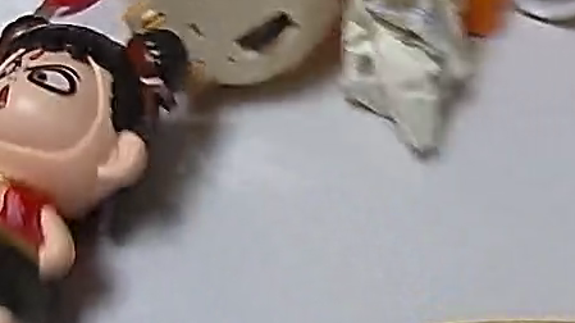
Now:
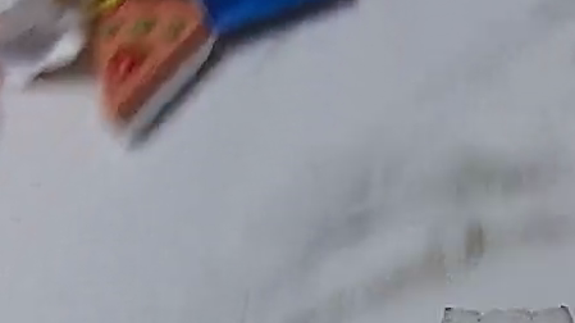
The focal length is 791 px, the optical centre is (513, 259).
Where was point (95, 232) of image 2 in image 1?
out of view
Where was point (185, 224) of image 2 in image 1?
out of view
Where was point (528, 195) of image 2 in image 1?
out of view
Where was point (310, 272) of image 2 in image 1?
out of view
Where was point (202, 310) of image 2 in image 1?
out of view
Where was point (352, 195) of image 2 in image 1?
out of view
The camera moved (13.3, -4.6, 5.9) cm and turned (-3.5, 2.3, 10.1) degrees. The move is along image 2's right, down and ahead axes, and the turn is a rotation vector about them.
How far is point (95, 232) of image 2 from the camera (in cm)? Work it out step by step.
In image 1: out of view, so can't triangulate
Depth: about 18.2 cm
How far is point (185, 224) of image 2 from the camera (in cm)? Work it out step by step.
In image 1: out of view, so can't triangulate
Depth: about 18.5 cm
